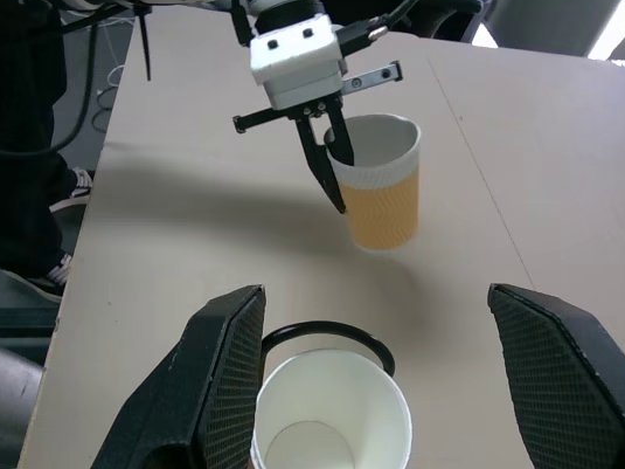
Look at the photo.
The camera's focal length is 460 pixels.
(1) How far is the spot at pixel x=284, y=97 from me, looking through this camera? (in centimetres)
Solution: Around 27.3 centimetres.
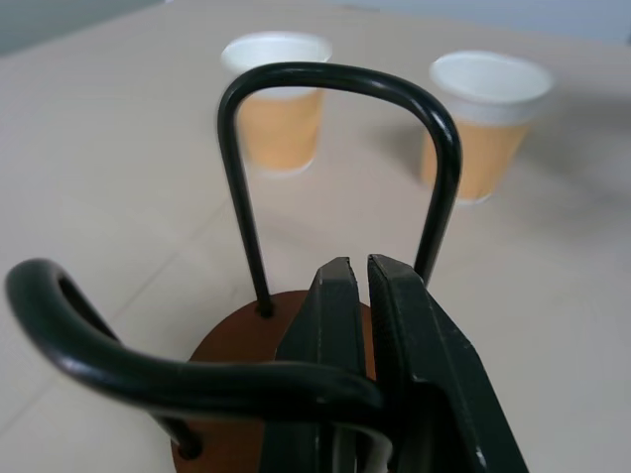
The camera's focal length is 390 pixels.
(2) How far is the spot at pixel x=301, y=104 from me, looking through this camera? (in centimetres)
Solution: Around 26.7 centimetres.
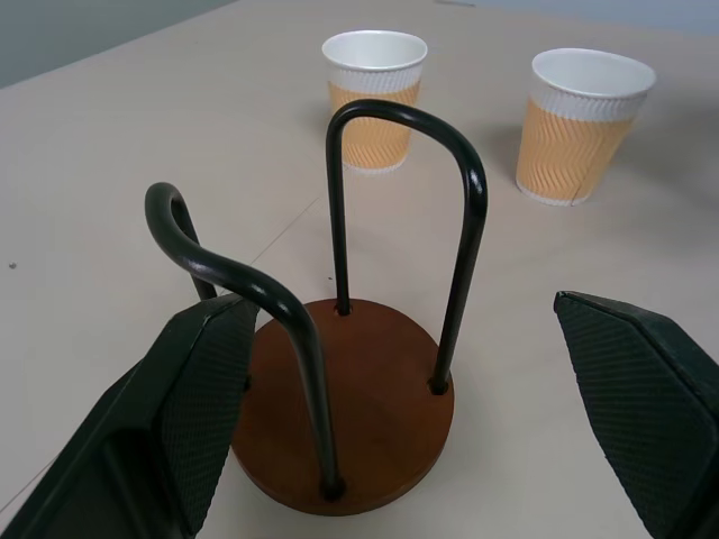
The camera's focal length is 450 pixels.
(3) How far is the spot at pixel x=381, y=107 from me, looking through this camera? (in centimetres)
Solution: Around 13.3 centimetres.
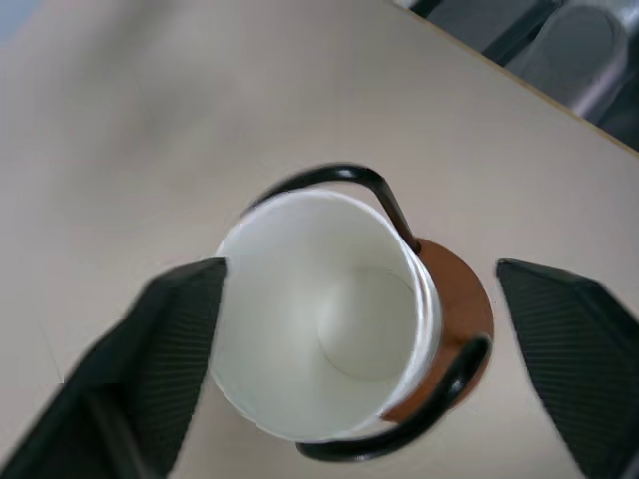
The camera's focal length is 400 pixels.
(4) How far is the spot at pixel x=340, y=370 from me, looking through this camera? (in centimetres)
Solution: Around 19.9 centimetres.
